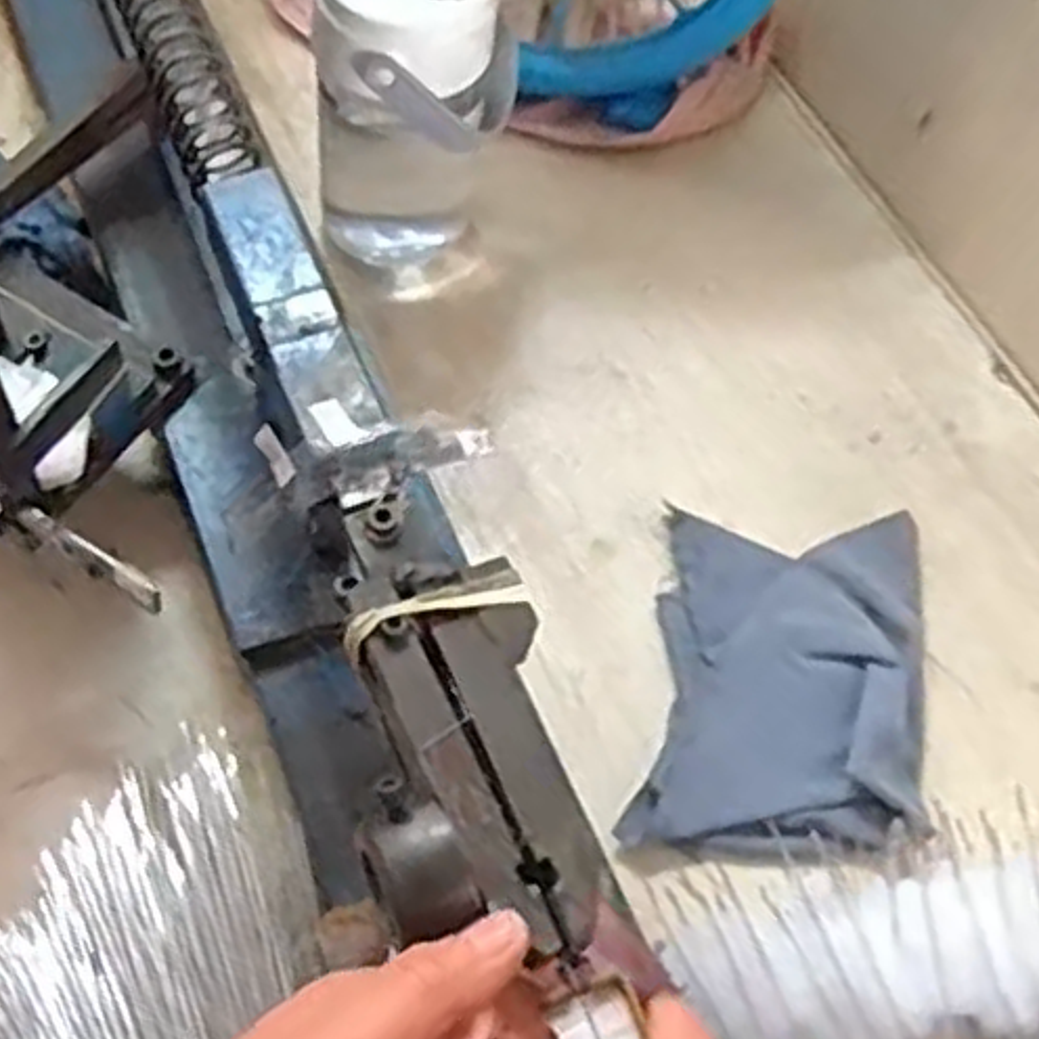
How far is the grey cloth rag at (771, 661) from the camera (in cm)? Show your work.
Endpoints: (691, 513), (691, 855)
Physical span ≈ 14.4 cm
Apparent span = 855 - 513 = 342 px
Focal length ≈ 1220 px
Depth = focal length · physical span / apparent span = 1220 · 14.4 / 342 = 51.4 cm
